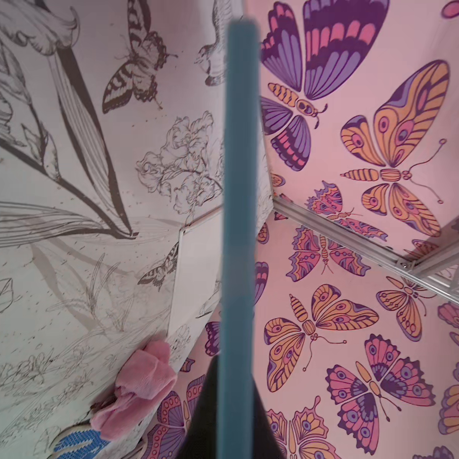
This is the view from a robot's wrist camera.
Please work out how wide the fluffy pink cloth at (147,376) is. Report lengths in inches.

3.2 inches

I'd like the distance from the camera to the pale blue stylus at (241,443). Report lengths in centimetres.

5.6 centimetres

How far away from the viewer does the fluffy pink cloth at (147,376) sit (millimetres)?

413 millimetres

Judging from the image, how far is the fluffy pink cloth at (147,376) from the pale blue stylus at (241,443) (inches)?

16.7 inches

